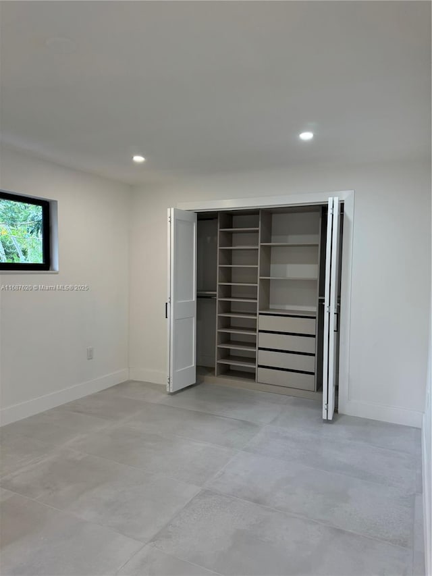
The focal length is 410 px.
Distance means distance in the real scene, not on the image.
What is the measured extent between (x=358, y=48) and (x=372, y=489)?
2.63 m

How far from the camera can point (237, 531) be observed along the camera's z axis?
226cm

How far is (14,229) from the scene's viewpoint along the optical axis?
3.92 m

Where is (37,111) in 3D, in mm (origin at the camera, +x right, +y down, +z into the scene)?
(-1222, -1206, 2803)

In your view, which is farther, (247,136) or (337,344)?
(337,344)

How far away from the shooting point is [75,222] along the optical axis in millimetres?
4461

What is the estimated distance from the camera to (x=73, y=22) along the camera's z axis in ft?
5.77

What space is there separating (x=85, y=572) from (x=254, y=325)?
390 cm

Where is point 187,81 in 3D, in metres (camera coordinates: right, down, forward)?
(-0.16, -1.16, 2.29)

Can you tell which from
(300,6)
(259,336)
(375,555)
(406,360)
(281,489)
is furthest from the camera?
(259,336)

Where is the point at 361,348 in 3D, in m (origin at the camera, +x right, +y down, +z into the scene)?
(1.44, 0.60, 4.06)

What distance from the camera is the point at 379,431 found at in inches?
146

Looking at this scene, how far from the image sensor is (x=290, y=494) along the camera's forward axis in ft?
8.69

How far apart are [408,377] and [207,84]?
3135 millimetres

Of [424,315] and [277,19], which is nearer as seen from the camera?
[277,19]

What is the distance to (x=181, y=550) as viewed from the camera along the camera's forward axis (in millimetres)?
2104

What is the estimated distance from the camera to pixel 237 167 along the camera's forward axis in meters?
4.30

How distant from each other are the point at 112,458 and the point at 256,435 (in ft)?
4.05

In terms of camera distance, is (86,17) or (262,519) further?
(262,519)

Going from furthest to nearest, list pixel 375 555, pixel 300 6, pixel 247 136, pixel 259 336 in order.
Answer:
pixel 259 336
pixel 247 136
pixel 375 555
pixel 300 6

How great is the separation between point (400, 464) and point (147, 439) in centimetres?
200

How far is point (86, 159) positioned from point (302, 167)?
218cm

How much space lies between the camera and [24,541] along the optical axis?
2.16 meters
